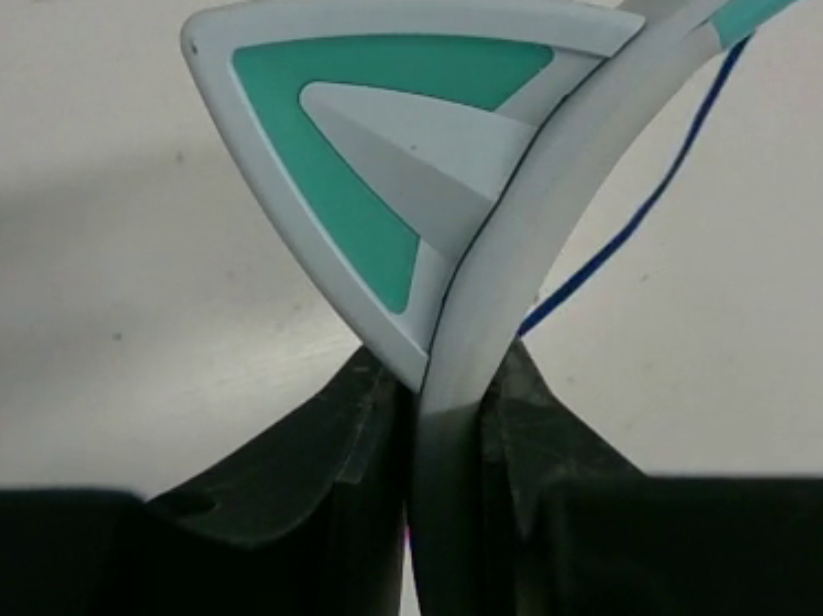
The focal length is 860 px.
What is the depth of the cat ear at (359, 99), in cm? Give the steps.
True size ≈ 4.0 cm
Endpoints: (213, 9), (503, 188)
Size in the image = √((503 − 213)² + (188 − 9)²) = 341 px
Depth = focal length × true size ÷ size in the image = 860 × 4.0 ÷ 341 = 10.1 cm
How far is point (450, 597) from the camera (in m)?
0.112
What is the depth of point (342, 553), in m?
0.076
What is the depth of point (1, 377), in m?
0.340
